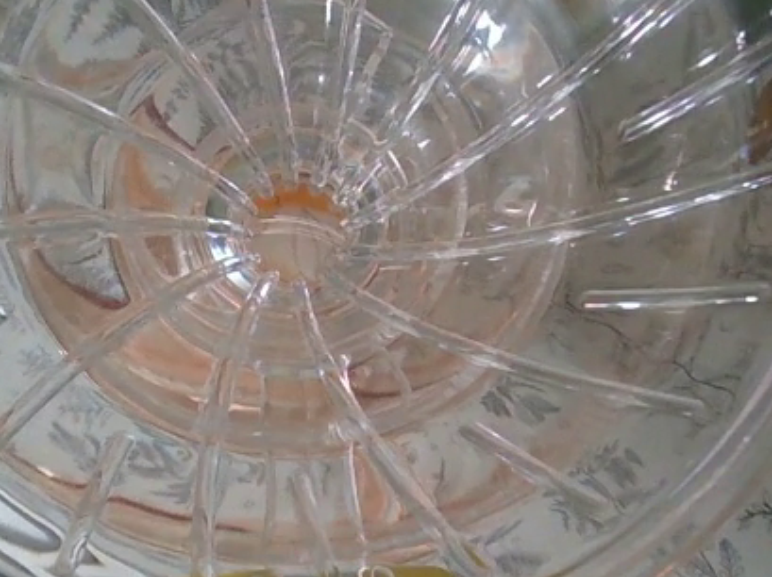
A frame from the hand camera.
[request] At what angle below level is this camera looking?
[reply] ~84°
